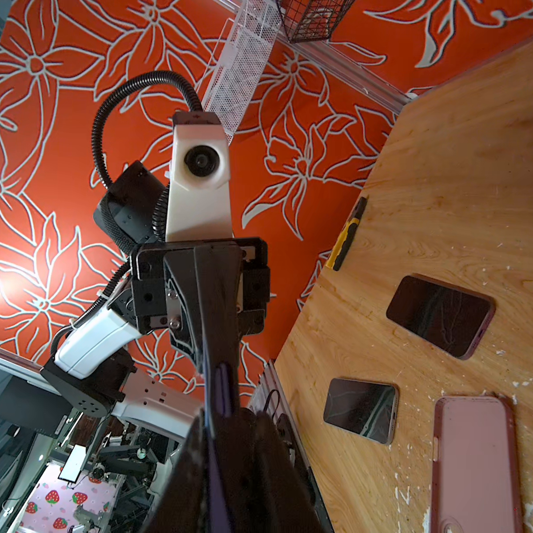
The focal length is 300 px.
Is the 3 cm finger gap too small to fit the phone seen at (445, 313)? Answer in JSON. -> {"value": true}
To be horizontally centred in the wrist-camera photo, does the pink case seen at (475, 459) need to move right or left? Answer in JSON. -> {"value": "left"}
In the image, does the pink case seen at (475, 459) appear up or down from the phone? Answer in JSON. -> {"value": "down"}
